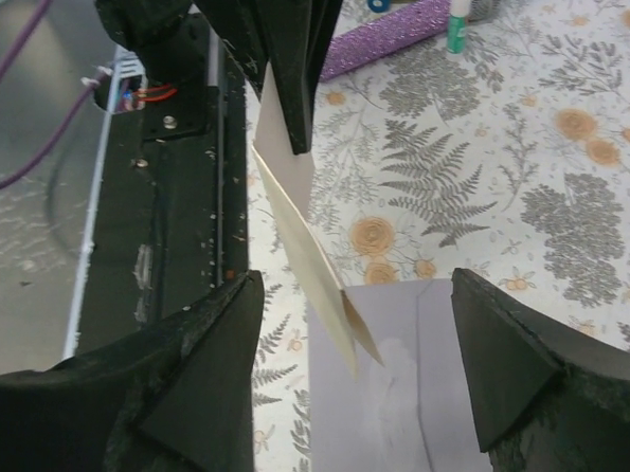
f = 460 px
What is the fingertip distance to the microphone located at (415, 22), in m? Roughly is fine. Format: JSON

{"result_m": 0.43}

